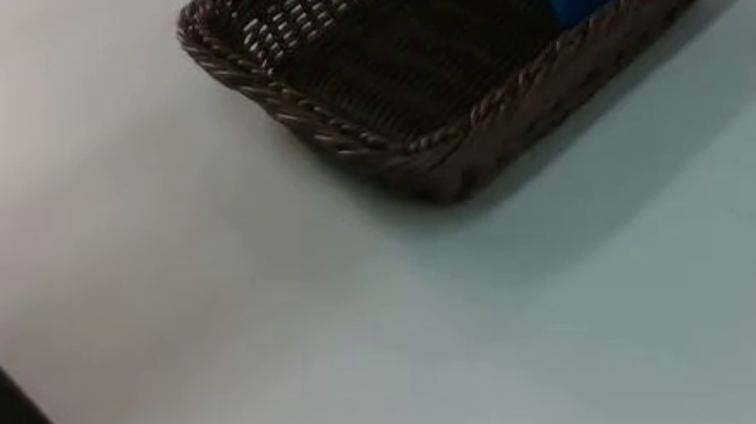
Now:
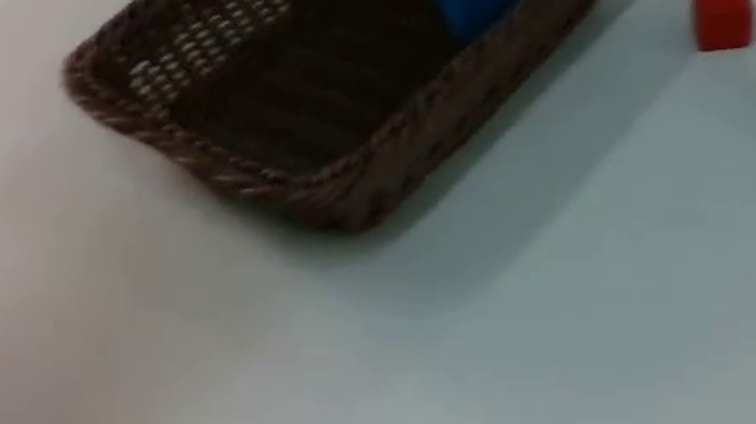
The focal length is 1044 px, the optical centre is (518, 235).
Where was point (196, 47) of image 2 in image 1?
[305, 9]
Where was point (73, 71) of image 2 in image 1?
[187, 23]
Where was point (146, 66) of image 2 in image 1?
[257, 24]
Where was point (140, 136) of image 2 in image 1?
[247, 91]
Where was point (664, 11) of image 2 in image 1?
out of view
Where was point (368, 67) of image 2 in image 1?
[468, 44]
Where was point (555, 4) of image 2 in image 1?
out of view
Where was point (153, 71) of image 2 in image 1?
[263, 29]
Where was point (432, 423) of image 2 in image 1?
[506, 397]
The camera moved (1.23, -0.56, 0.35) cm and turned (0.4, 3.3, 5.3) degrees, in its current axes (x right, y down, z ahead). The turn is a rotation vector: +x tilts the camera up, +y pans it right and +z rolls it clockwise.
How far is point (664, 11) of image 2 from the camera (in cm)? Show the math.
Same point in image 1: out of view, so can't triangulate
Depth: about 61.5 cm
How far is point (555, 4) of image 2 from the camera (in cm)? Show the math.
Same point in image 1: out of view, so can't triangulate
Depth: about 54.1 cm
